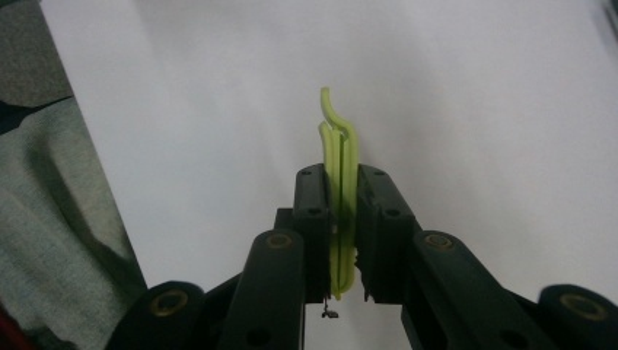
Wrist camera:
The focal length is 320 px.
What is the true 3D distance from the surface at x=477, y=178 to the surface at x=222, y=118?
(1) 14 mm
(2) 139 mm
(3) 30 mm
(4) 65 mm
Answer: 2
What is the true 3D distance from the surface at x=50, y=196 to the surface at x=108, y=232?
(1) 44 mm
(2) 97 mm
Answer: 1
What is the true 3D distance from the surface at x=212, y=242 to the surface at x=83, y=73?
(1) 162 mm
(2) 111 mm
Answer: 2
Quick one: depth of the surface at x=50, y=196?
(1) 103 mm
(2) 71 mm
(3) 217 mm
(4) 149 mm
Answer: 3
